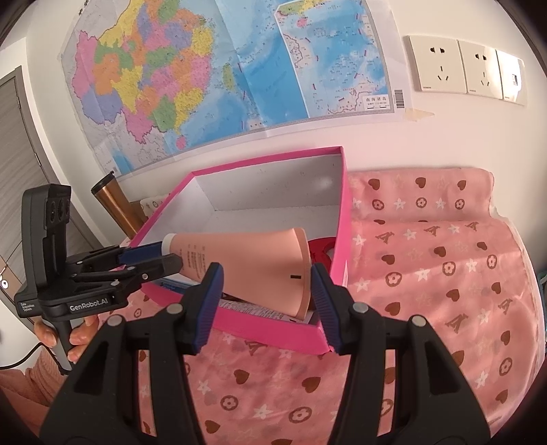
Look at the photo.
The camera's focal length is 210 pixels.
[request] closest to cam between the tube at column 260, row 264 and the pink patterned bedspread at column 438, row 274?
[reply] The tube is closest.
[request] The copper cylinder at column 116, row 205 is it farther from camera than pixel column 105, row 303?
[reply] Yes.
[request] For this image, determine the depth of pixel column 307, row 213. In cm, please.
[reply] 35 cm from the camera.
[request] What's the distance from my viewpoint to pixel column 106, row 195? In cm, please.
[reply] Approximately 44 cm.
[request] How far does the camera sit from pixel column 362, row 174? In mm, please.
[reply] Its depth is about 298 mm.
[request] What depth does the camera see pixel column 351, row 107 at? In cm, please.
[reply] Pixel column 351, row 107 sits about 26 cm away.
